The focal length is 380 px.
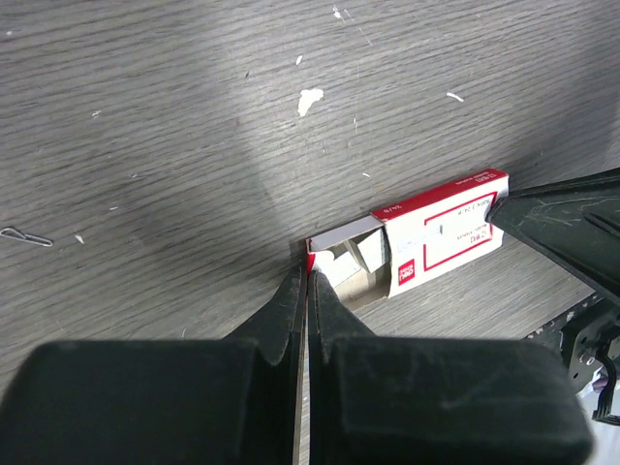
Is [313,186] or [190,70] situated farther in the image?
[313,186]

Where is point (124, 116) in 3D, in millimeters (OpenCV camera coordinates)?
(-51, -32, 104)

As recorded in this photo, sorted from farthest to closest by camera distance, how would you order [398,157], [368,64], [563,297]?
[563,297]
[398,157]
[368,64]

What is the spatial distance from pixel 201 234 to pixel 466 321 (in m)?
0.164

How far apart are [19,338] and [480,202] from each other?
0.588ft

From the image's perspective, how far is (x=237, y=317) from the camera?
14.7 cm

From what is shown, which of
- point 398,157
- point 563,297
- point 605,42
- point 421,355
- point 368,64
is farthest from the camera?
point 563,297

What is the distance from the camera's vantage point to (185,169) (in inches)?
4.61

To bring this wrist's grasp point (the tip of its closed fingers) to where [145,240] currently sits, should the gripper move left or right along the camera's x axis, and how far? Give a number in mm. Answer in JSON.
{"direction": "left", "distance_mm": 50}

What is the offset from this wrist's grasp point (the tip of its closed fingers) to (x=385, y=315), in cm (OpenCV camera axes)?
(3.9, 2.3, 3.5)

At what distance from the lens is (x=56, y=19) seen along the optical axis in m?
0.090

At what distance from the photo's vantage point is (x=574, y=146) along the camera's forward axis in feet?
0.653

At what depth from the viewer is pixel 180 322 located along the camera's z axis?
137 mm

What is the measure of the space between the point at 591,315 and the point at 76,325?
1.076ft

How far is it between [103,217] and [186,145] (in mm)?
33

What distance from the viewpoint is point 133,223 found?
11.6 cm

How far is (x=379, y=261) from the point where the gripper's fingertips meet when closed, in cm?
3.1

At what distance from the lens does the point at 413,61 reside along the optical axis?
13.7 cm

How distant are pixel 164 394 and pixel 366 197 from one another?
12.8 centimetres

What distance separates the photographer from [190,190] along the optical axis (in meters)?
0.120

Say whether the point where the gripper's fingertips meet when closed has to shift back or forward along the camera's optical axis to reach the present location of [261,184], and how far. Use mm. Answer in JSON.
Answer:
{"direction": "back", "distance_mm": 19}

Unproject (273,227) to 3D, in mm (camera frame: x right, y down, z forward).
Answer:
(-13, -2, 139)

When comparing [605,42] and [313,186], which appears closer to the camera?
[313,186]

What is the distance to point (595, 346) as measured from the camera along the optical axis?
0.294 m

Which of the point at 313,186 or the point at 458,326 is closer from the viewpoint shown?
the point at 313,186

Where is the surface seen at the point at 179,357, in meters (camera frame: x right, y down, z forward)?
(-0.012, 0.011, 0.034)

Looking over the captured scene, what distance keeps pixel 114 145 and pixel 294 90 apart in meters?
0.057
